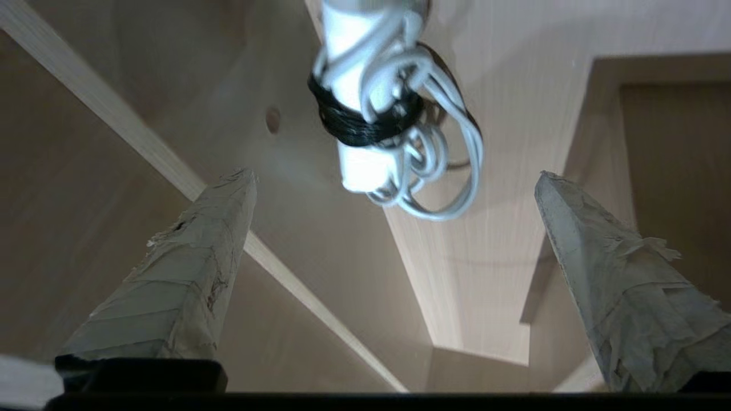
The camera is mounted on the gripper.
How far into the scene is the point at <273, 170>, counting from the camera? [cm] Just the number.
19.9
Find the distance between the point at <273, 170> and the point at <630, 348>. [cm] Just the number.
17.0
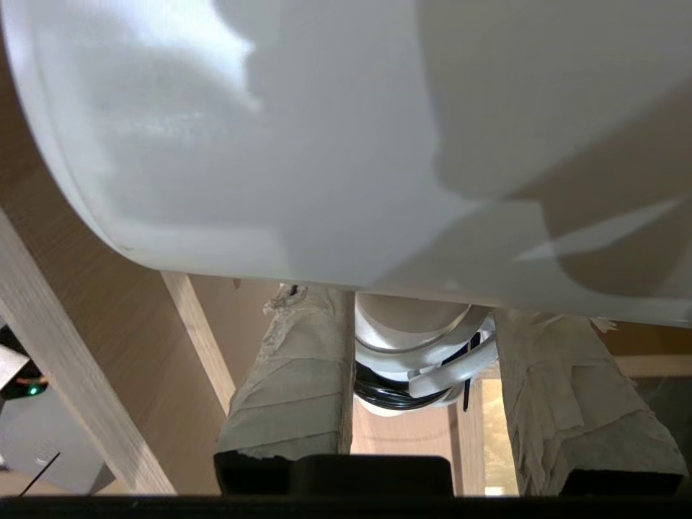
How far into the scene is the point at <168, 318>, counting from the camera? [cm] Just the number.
31.9
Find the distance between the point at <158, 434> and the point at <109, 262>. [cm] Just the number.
11.2
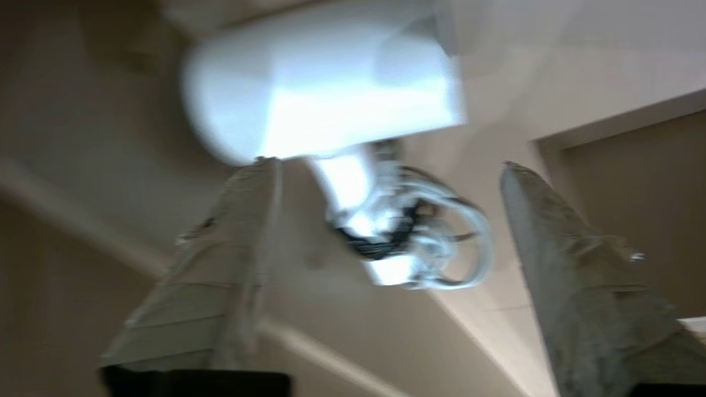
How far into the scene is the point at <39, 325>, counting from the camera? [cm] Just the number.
16.2
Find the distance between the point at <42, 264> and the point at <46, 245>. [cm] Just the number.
0.8
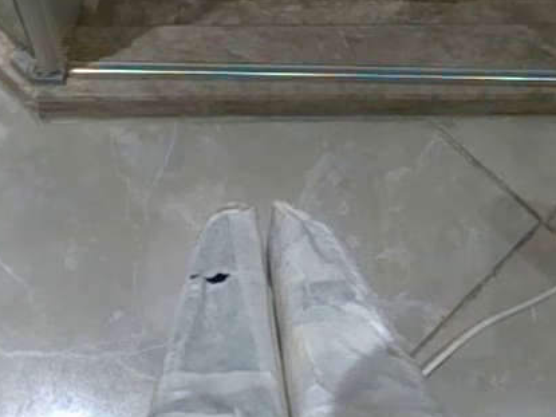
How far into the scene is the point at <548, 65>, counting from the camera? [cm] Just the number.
89.7
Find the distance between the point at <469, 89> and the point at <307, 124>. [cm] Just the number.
15.9
